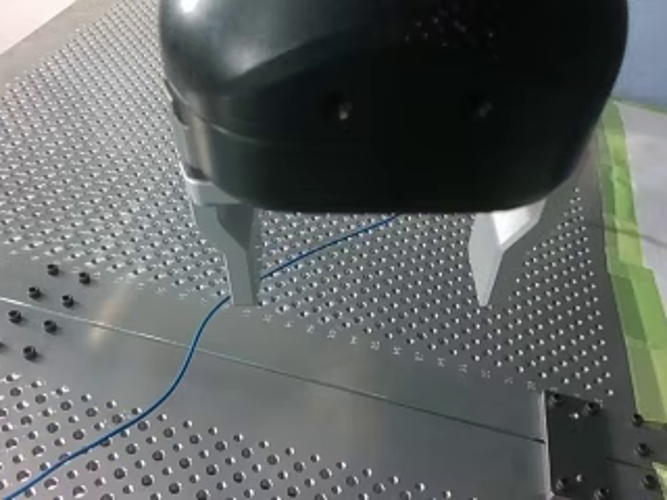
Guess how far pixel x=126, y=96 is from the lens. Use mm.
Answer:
804 millimetres.
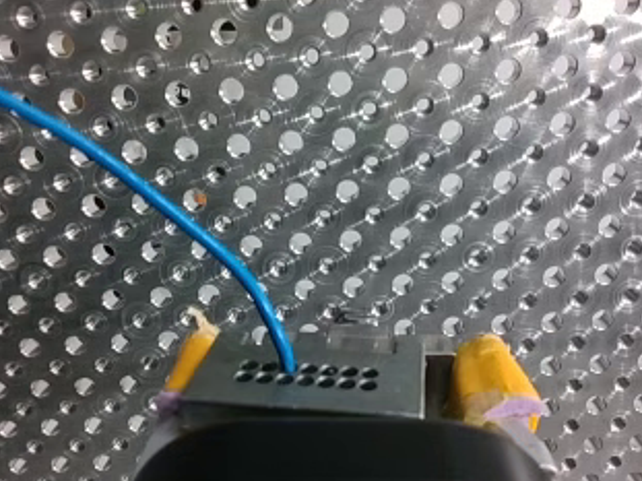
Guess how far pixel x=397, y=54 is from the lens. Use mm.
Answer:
225 millimetres.
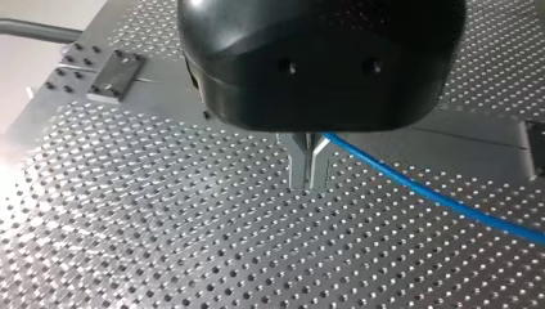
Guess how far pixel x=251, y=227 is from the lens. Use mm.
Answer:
461 millimetres.
